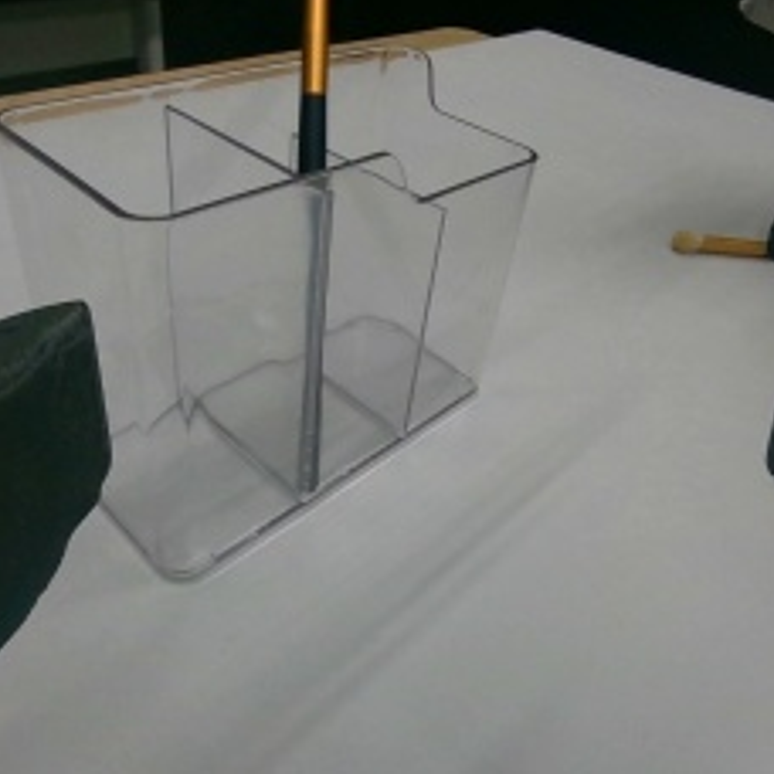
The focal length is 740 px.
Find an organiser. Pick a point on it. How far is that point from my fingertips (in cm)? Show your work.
Where the fingertips would meet: pixel (452, 380), depth: about 11.2 cm
Organiser: pixel (290, 290), depth: about 15.7 cm
Ahead = object depth - fingertip depth = 15.7 - 11.2 = 4.5 cm
Right of the fingertips: about -3.0 cm
Down from the fingertips: about -1.8 cm
Distance = sqrt(ahead^2 + right^2 + down^2) = sqrt(4.5^2 + (-3.0)^2 + (-1.8)^2) = 5.7 cm
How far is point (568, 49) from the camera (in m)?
0.661
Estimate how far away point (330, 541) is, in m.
0.200
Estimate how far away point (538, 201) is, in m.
0.397
